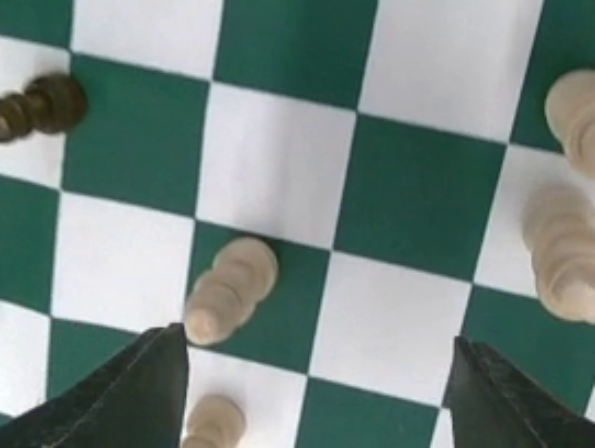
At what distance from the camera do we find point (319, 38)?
20.7 centimetres

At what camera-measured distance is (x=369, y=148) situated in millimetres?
213

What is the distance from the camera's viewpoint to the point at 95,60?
8.66 inches

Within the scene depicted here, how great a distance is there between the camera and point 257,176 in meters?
0.22

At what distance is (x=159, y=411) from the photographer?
0.13m

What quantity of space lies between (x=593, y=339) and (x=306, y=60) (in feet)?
0.33

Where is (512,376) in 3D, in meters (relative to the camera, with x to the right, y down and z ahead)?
(0.031, 0.022, 0.120)

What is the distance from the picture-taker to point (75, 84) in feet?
0.72

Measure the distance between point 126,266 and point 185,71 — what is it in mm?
56

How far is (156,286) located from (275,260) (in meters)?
0.04

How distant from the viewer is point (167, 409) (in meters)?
0.14

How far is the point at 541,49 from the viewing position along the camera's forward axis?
0.20m

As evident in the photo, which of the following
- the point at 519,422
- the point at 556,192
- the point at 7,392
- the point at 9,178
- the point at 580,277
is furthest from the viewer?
the point at 7,392

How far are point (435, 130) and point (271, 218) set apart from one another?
48mm

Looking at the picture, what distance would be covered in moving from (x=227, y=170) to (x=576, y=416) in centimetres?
13.5

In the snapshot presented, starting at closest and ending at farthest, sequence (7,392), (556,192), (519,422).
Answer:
(519,422)
(556,192)
(7,392)

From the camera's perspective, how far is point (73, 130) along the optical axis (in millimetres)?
226

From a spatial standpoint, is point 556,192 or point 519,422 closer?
point 519,422

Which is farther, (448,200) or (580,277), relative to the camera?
(448,200)

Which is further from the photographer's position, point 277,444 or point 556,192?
point 277,444

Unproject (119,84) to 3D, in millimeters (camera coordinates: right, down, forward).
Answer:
(-45, -35, 220)

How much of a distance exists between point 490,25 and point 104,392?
0.13m

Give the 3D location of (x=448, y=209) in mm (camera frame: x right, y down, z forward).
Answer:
(38, -3, 213)
